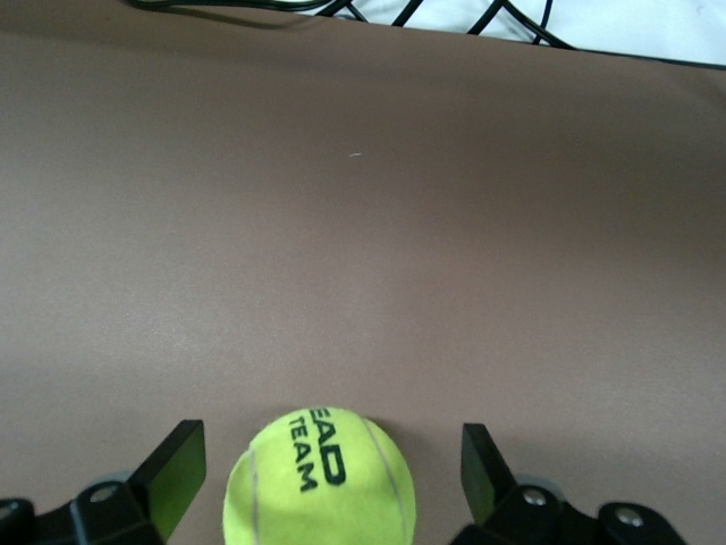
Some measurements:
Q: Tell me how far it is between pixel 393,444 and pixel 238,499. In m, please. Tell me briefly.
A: Best guess: 0.056 meters.
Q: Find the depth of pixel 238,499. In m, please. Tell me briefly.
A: Somewhere near 0.139 meters.
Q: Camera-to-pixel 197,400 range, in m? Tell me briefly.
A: Around 0.188 meters.
